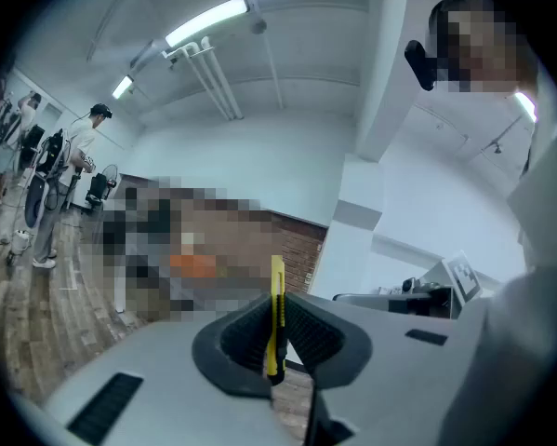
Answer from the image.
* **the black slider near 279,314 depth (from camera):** 0.10 meters.
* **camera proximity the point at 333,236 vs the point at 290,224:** The point at 333,236.
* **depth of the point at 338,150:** 1.49 meters.
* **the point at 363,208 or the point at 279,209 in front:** The point at 363,208.
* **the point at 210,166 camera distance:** 1.75 meters.
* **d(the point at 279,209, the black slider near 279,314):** 1.35 meters.
